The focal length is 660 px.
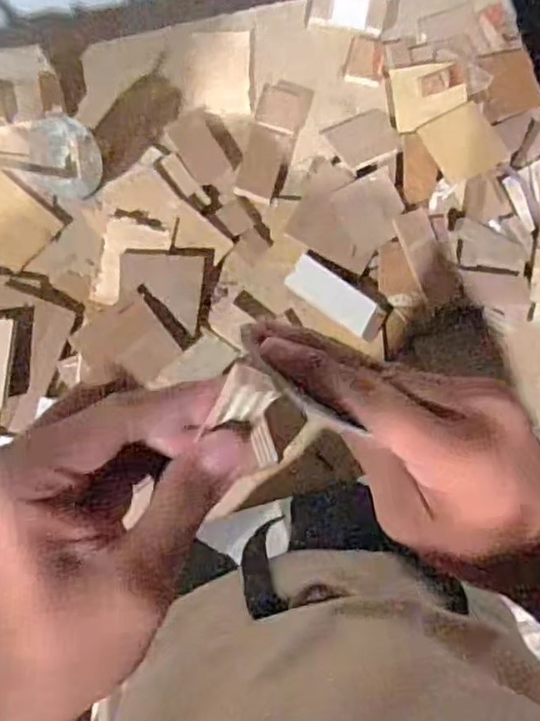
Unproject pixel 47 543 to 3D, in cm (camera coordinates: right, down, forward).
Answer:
(-7.5, 6.1, 22.4)

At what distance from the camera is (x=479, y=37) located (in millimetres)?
721

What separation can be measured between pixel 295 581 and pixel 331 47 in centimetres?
55.9

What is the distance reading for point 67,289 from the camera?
685 millimetres

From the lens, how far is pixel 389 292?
680mm

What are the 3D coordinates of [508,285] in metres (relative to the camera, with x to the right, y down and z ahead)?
(0.255, -0.080, 0.704)

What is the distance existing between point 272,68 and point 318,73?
0.05 meters

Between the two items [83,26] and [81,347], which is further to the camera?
[83,26]

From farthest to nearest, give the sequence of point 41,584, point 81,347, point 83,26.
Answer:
point 83,26, point 81,347, point 41,584

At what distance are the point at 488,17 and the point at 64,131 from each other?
1.583ft

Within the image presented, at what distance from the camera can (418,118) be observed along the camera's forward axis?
694 millimetres

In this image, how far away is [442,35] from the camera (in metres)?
0.72

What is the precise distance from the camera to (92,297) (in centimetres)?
66.6

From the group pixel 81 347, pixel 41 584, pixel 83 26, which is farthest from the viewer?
pixel 83 26

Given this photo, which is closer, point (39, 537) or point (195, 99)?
point (39, 537)

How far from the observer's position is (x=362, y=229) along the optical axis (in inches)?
26.95

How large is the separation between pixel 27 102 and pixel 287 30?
0.961 ft

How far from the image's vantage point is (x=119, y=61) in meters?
0.70

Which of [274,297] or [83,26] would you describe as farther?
[83,26]

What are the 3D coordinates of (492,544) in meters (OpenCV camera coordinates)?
(0.087, 0.072, 0.264)

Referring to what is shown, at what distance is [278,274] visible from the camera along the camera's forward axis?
27.27 inches

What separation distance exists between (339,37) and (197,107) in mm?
177
